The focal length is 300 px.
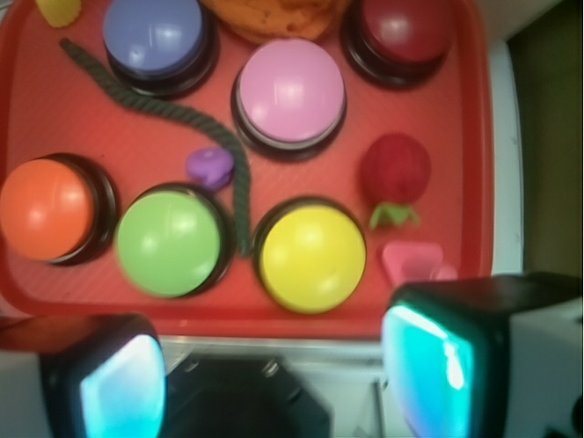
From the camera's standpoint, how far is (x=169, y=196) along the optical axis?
198 millimetres

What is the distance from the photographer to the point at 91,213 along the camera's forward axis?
8.11 inches

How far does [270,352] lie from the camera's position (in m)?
0.23

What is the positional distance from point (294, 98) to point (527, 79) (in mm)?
198

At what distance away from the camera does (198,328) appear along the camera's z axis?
226 millimetres

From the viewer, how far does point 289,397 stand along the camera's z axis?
212 millimetres

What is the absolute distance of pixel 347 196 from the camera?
0.23 meters

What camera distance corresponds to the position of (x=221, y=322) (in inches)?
8.88

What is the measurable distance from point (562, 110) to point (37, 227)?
0.39m

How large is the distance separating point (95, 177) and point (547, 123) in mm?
345

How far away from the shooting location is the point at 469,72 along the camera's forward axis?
22.5cm

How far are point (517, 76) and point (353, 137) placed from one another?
0.508ft

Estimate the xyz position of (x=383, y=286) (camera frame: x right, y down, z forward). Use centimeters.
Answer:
(8.3, 4.9, 23.3)

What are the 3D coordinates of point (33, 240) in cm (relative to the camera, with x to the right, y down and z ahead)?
(-17.0, 1.2, 19.8)

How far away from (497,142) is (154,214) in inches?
10.82

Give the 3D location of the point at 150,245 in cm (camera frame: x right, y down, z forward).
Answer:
(-8.4, 1.4, 19.7)

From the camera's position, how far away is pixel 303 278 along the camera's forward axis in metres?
0.20

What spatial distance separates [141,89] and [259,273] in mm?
161
